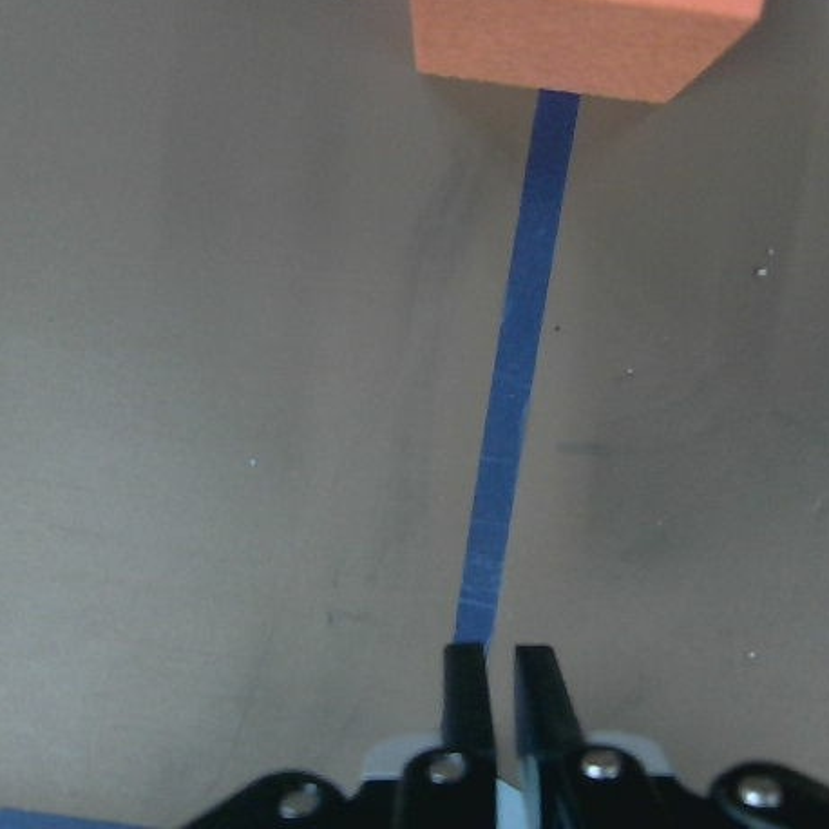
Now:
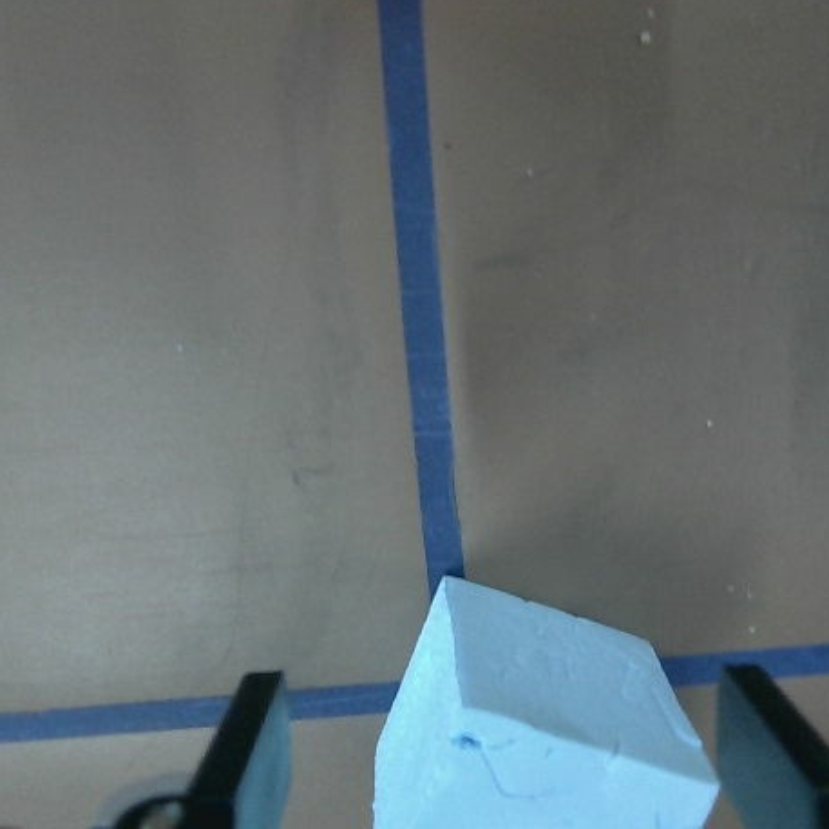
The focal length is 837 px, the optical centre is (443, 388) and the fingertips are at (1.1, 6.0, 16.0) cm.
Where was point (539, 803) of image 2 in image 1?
out of view
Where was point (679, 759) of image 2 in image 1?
out of view
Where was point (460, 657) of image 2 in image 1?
out of view
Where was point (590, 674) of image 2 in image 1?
out of view
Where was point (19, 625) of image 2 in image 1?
[4, 708]
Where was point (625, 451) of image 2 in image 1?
[664, 663]
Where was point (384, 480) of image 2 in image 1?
[418, 641]
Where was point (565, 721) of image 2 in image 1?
out of view
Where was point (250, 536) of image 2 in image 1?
[268, 668]
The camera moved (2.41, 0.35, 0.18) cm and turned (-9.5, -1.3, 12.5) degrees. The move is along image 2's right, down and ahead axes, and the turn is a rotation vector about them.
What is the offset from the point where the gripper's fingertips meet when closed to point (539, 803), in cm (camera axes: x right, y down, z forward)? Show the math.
In image 1: out of view, so can't triangulate
Depth ≈ 17.7 cm
Right of the camera = (x - centre x) × depth / focal length = (539 - 443) × 17.7 / 837 = 2.0 cm
Down from the camera = (y - centre y) × depth / focal length = (803 - 388) × 17.7 / 837 = 8.8 cm
From the fingertips = (right, down, depth) - fingertips = (2.0, 8.8, 17.7) - (1.1, 6.0, 16.0) = (0.9, 2.8, 1.7) cm
Between the fingers? no
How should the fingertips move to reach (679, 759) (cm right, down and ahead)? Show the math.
In image 1: out of view, so can't triangulate
Depth ≈ 18.3 cm
Right of the camera = (x - centre x) × depth / focal length = (679 - 443) × 18.3 / 837 = 5.2 cm
Down from the camera = (y - centre y) × depth / focal length = (759 - 388) × 18.3 / 837 = 8.1 cm
From the fingertips = (right, down, depth) - fingertips = (5.2, 8.1, 18.3) - (1.1, 6.0, 16.0) = (4.1, 2.1, 2.3) cm
Between the fingers? no
